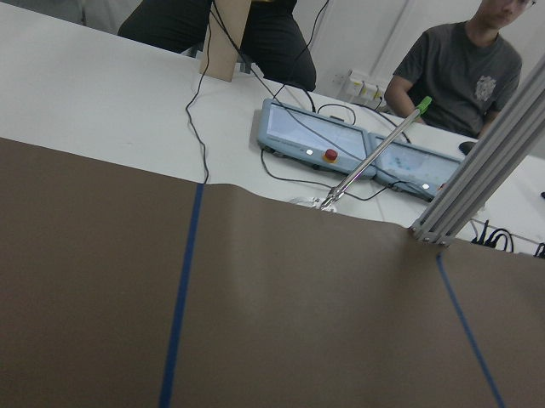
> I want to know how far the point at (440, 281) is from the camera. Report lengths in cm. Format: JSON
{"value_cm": 50.2}
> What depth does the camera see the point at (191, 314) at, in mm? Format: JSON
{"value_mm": 411}
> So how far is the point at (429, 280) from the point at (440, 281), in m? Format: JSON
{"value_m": 0.015}
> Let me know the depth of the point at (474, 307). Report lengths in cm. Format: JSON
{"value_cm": 48.5}
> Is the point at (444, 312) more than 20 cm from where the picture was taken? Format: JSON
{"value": true}
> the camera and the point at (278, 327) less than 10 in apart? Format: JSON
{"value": false}
